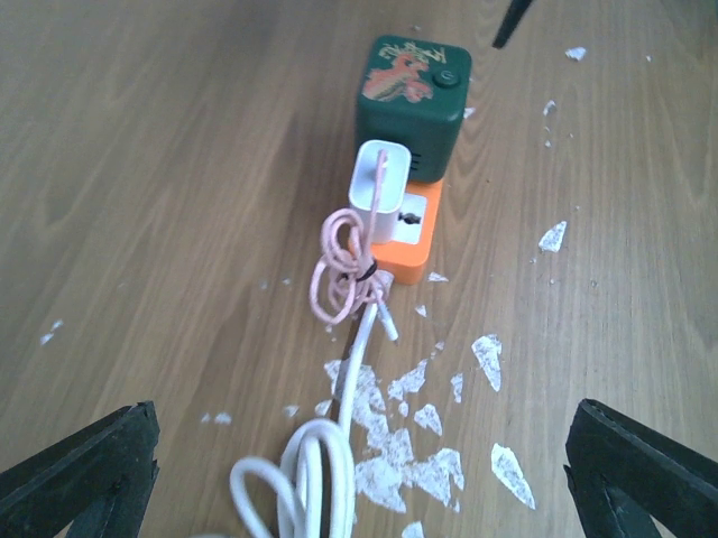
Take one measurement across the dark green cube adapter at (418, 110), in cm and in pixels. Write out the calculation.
Physical span ~ 5.5 cm
Endpoints: (357, 99), (462, 119)
Apparent span = sqrt((462 - 357)**2 + (119 - 99)**2) = 107 px
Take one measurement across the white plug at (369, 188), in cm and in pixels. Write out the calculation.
Physical span ~ 2.8 cm
Endpoints: (350, 184), (403, 197)
Apparent span = sqrt((403 - 350)**2 + (197 - 184)**2) = 55 px
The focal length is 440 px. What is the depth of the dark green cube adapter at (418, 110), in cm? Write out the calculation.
Depth = focal length * physical span / apparent span = 440 * 5.5 / 107 = 22.6 cm
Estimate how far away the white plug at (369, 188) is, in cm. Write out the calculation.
Depth = focal length * physical span / apparent span = 440 * 2.8 / 55 = 22.4 cm
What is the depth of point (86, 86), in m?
0.342
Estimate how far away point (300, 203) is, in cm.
30.7
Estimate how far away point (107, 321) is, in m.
0.275
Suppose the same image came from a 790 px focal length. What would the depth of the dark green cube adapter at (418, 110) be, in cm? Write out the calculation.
Depth = focal length * physical span / apparent span = 790 * 5.5 / 107 = 40.6 cm
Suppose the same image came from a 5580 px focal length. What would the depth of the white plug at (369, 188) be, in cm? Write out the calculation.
Depth = focal length * physical span / apparent span = 5580 * 2.8 / 55 = 284.1 cm
